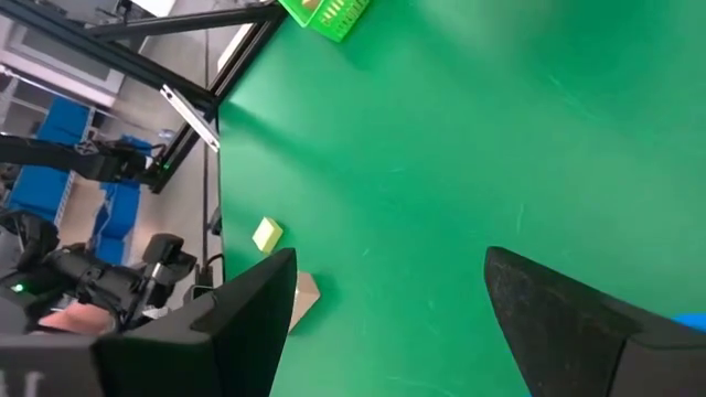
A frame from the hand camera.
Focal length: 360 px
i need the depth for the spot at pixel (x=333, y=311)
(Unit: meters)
0.322 m

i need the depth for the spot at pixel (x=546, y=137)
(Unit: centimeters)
23.6 cm

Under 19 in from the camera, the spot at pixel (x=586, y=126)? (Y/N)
Y

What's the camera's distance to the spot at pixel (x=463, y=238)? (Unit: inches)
10.1 in

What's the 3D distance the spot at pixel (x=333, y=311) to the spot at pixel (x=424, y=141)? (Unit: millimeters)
170 mm

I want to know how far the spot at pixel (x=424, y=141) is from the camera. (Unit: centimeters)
30.9 cm

